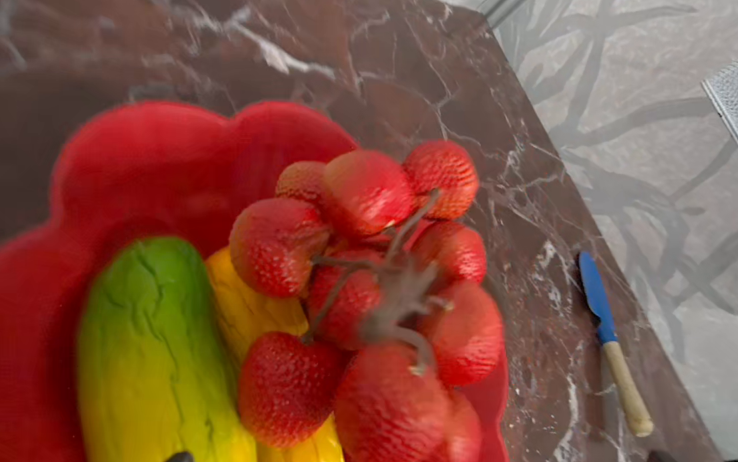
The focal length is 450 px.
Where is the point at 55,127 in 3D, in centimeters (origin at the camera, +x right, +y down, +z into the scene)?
(-14.4, -4.5, 22.7)

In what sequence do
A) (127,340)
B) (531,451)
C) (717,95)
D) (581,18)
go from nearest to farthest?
(127,340)
(531,451)
(717,95)
(581,18)

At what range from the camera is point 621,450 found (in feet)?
1.37

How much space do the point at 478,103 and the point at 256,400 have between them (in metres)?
0.45

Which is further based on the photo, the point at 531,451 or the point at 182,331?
the point at 531,451

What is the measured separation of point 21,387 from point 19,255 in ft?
0.12

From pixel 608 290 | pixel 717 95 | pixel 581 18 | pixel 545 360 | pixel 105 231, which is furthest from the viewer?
pixel 581 18

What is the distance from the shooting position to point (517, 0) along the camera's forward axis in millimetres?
657

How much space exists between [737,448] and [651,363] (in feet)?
0.74

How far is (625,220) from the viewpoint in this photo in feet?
2.09

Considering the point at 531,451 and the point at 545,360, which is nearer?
the point at 531,451

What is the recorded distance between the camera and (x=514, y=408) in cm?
34.6

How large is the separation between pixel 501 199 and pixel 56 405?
0.40 metres

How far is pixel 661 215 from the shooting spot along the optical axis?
602 millimetres

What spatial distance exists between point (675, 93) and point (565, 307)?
13.35 inches

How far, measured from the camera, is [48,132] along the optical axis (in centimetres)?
22.5

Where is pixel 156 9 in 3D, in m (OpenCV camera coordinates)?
(-0.128, -0.127, 0.290)

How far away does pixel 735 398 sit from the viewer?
583 mm

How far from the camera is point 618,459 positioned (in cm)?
40.6

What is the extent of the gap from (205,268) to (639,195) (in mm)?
627

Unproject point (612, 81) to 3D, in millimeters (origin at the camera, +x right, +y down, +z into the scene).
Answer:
(356, -203, 612)

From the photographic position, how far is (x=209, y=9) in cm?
31.7

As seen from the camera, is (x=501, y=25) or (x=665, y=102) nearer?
(x=665, y=102)
